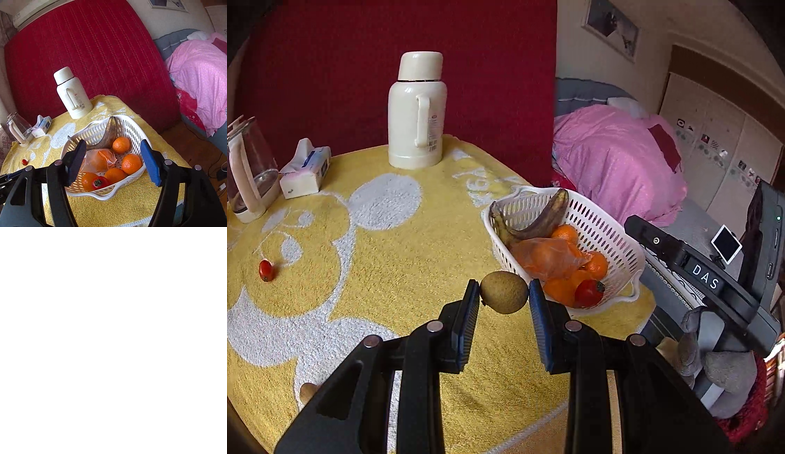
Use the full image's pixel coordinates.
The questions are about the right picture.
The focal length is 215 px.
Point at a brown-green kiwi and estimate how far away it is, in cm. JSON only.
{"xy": [504, 292], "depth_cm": 11.7}
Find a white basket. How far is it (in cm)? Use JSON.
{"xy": [607, 231], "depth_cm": 26.7}
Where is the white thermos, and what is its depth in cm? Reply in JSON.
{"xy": [417, 112], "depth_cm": 32.8}
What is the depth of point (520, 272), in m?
0.17
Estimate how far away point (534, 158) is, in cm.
120.4
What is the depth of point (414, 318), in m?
0.19
